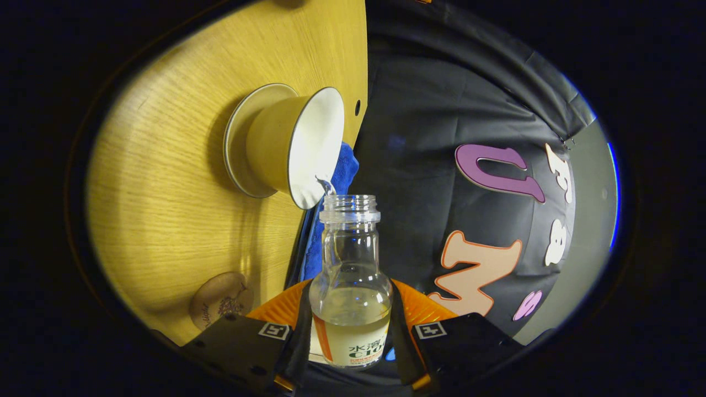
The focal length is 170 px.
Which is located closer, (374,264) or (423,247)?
(374,264)

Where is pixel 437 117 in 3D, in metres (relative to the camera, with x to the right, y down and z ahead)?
(0.309, -0.391, 0.447)

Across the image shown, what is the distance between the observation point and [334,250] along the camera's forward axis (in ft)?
0.328

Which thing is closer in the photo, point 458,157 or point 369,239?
point 369,239

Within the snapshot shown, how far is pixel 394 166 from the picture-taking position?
0.551 metres

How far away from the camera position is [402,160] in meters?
0.547

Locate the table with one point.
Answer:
(166, 220)

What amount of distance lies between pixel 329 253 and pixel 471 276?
0.577 meters

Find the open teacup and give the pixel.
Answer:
(297,144)

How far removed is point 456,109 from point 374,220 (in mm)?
648

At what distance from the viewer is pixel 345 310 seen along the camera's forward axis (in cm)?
8.8

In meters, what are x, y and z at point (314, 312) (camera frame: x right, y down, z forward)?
(-0.026, 0.079, 0.091)

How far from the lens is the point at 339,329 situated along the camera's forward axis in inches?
3.26

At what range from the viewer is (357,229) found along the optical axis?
0.320 ft

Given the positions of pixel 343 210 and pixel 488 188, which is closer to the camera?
pixel 343 210

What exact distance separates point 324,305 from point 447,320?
8.0 centimetres

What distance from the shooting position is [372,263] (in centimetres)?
10.4

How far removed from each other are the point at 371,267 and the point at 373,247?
0.016m

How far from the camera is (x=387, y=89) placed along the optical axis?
46.7 centimetres
